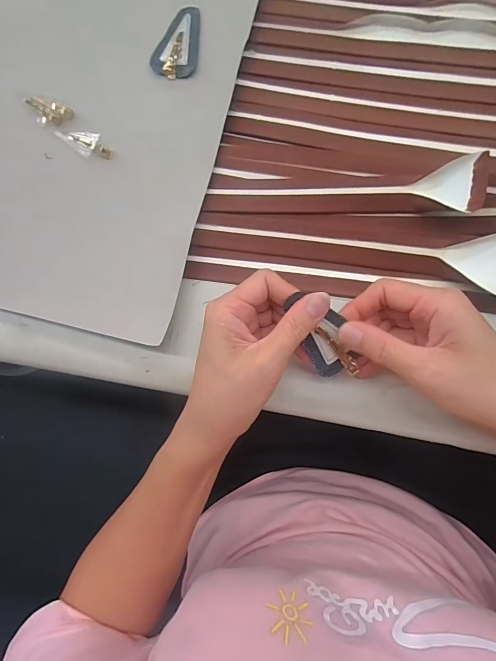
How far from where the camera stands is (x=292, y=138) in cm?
31.7

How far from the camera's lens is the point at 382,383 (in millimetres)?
291

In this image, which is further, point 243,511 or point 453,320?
point 243,511

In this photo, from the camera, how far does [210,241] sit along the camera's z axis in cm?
30.9

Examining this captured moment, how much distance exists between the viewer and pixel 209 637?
20.9cm

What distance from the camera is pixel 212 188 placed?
312 millimetres

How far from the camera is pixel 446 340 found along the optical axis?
225 mm

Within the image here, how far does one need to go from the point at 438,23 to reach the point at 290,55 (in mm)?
124

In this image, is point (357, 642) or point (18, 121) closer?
point (357, 642)

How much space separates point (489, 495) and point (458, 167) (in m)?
0.398

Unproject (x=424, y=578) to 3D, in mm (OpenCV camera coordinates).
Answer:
(152, 212, 323)

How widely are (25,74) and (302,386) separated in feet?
1.264

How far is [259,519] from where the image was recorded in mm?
389

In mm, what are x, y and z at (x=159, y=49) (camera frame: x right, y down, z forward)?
(-78, -251, 328)

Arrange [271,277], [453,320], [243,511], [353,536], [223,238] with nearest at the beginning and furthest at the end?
[453,320] → [271,277] → [223,238] → [353,536] → [243,511]

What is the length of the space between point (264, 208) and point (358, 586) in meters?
0.293

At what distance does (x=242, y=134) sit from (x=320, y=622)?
0.361 m

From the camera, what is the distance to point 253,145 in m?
0.317

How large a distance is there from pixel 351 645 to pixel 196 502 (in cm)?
13.0

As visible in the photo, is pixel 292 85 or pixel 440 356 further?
pixel 292 85

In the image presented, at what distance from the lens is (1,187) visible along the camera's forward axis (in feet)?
1.067

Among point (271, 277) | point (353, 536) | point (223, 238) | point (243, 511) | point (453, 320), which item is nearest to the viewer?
point (453, 320)

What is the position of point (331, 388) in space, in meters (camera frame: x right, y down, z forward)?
(0.067, 0.047, 0.301)
